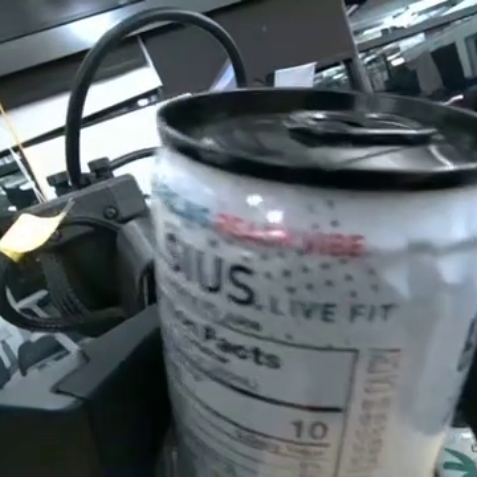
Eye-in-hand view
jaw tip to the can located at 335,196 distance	5.9 cm
